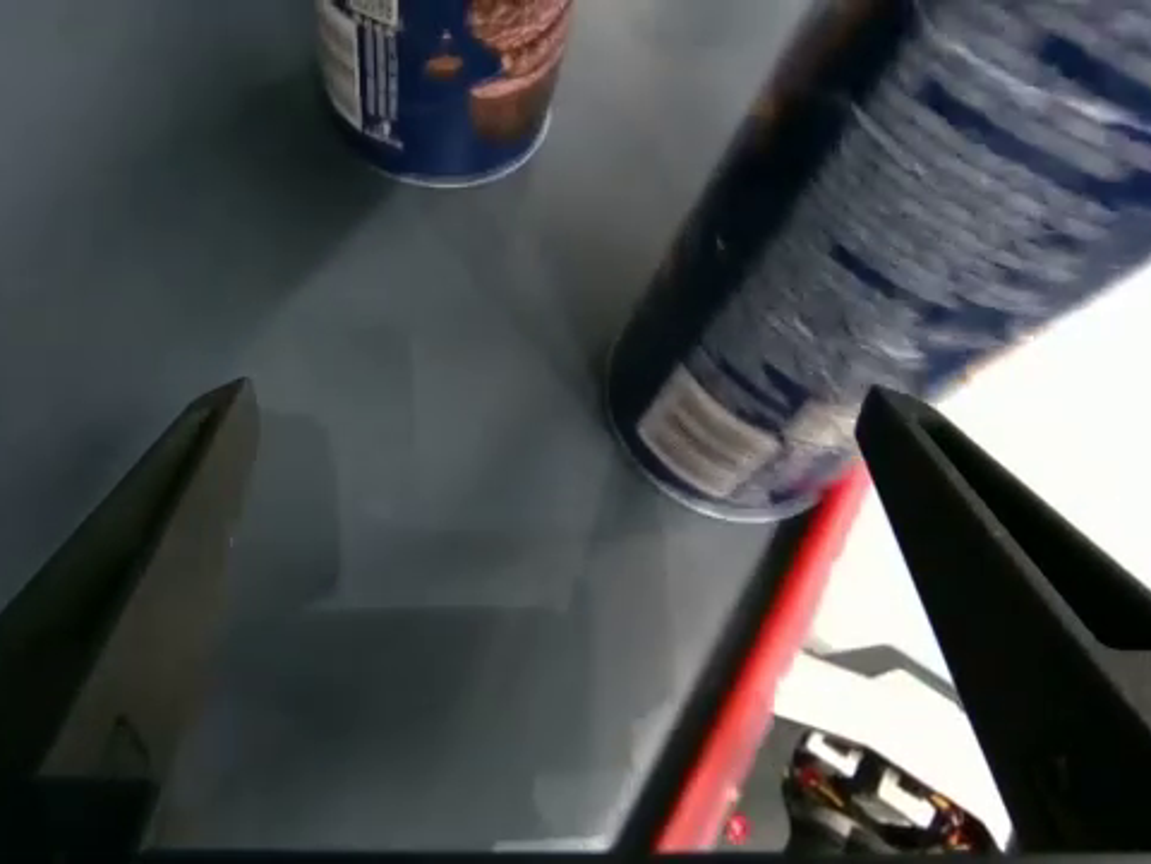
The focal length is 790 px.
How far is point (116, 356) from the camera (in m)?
0.195
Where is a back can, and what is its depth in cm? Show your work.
Position in the image: (447, 87)
Opposite edges: (327, 93), (552, 93)
Span in the image = 552 − 327 = 225 px
True span ≈ 5.9 cm
Depth = focal length × true span ÷ span in the image = 790 × 5.9 ÷ 225 = 20.7 cm
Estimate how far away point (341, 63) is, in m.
0.191
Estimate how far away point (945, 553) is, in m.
0.102
